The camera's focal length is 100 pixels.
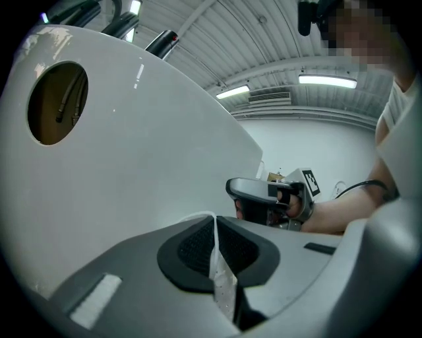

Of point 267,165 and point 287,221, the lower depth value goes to point 287,221.
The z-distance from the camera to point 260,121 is 10.1 ft.
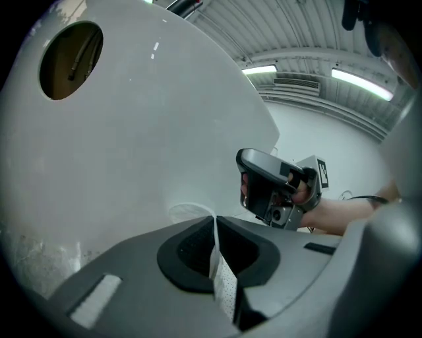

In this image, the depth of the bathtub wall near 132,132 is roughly 0.4 ft.
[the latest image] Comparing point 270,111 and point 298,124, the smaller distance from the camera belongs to point 298,124.
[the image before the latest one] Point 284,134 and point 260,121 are 3.3 ft apart.
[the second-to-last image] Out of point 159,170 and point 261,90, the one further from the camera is point 261,90.
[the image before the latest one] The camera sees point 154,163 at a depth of 0.5 ft.
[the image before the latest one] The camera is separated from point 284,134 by 8.1 ft.
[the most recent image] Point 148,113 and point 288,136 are 10.7 ft apart.
